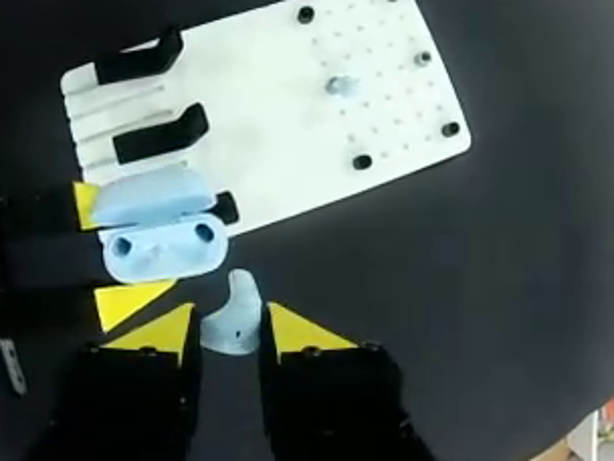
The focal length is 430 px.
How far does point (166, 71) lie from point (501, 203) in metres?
0.292

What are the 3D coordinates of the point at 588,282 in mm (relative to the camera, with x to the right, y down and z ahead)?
(285, 64, 362)

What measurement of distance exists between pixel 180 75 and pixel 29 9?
15.9cm

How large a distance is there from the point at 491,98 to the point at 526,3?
0.121 metres

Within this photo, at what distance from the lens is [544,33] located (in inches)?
13.52

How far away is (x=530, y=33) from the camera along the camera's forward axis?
340mm

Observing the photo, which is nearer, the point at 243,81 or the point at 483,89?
the point at 243,81

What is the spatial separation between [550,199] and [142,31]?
15.00 inches

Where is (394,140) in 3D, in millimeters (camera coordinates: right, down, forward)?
(68, -67, 317)

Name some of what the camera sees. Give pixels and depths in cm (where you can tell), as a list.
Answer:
- small pale blue earbud (231, 314)
- case (164, 249): 15.9 cm

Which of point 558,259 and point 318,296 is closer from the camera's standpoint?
point 318,296

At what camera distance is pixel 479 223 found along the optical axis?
0.337 meters

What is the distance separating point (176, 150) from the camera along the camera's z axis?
0.281 metres

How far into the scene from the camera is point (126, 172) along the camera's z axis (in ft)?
0.944

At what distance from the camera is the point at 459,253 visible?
0.335 metres

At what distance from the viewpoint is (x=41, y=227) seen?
159mm

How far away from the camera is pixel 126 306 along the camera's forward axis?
17.0cm
